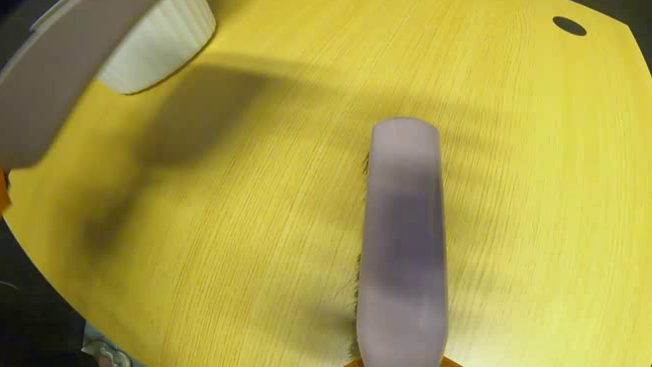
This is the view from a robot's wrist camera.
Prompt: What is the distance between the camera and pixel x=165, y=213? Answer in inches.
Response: 9.5

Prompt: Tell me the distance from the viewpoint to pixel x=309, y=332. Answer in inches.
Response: 7.3

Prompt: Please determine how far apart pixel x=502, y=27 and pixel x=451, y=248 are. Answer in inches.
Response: 10.4

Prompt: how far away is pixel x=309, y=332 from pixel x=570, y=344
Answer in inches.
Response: 7.3

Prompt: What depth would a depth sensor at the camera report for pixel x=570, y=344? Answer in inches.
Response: 5.5

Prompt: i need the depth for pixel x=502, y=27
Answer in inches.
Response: 10.0

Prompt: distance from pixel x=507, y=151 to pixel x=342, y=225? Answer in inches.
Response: 5.3

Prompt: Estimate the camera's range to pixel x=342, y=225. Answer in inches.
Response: 8.1

